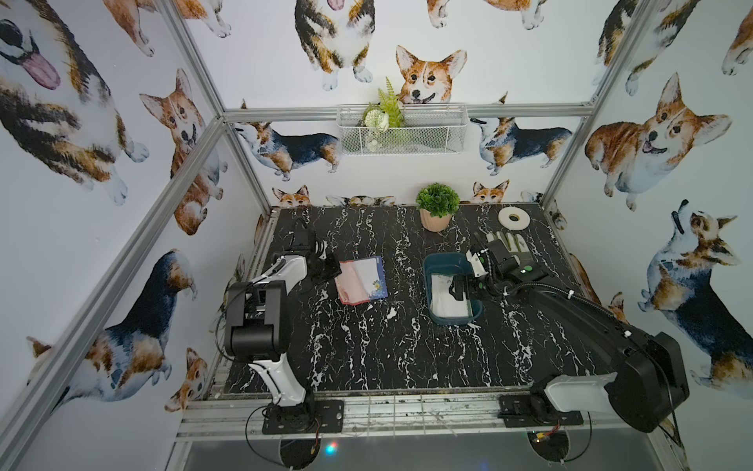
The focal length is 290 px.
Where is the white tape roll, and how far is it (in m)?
(511, 218), 1.182 m
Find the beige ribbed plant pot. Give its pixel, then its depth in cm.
(431, 222), 109.9 cm
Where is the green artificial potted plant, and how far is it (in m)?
(439, 199), 1.018 m
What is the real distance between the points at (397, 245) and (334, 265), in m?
0.307
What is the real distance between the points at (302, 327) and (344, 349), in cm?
15.5
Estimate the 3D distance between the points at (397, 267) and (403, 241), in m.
0.120
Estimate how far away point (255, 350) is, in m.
0.491
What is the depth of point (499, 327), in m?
0.908
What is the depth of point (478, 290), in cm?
73.4
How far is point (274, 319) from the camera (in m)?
0.495
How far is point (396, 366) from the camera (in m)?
0.835
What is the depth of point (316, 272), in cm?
82.6
